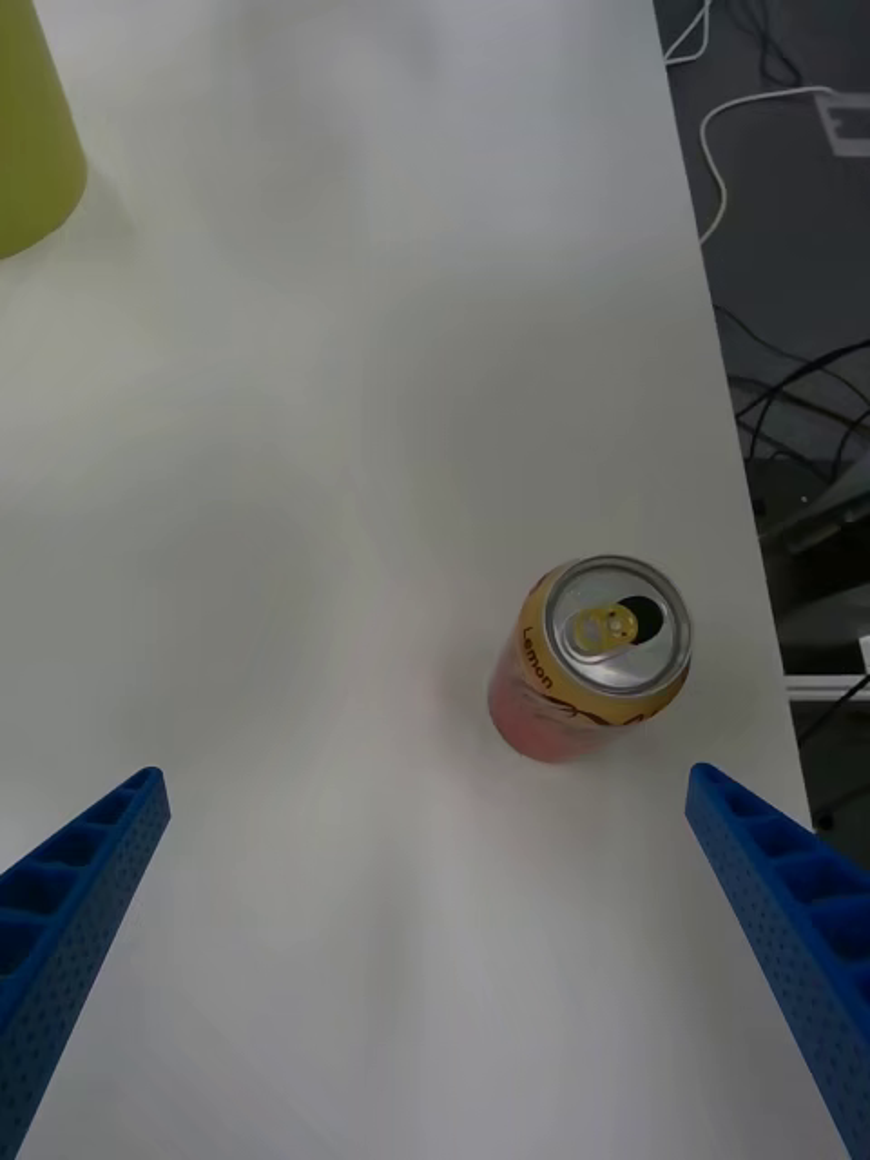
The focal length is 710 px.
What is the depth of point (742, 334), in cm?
147.7
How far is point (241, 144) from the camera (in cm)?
52.5
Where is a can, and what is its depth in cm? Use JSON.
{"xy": [584, 655], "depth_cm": 25.3}
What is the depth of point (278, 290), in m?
0.473
